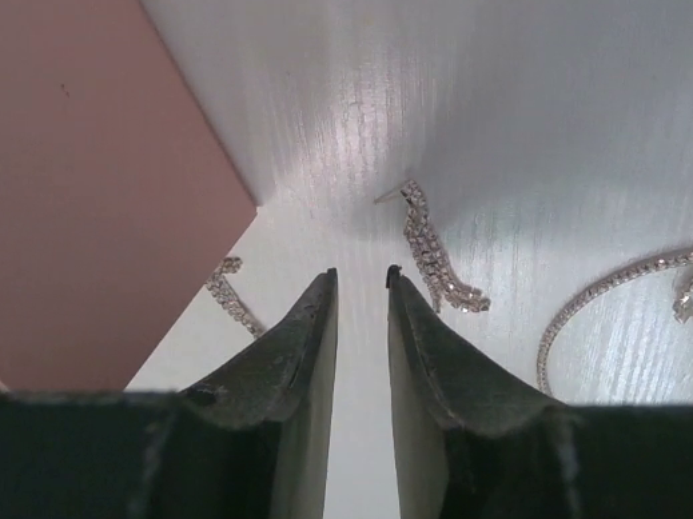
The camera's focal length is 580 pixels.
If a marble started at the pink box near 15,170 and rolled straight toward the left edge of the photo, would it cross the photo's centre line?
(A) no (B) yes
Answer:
A
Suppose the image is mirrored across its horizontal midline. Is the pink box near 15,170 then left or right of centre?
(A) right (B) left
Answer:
B
